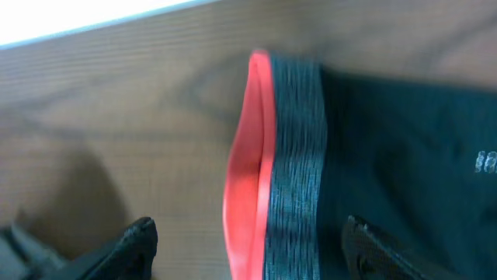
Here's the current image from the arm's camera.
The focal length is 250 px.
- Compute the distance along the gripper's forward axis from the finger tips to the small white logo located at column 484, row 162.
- Roughly 8.1 centimeters.
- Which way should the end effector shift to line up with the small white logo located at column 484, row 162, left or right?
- Right.
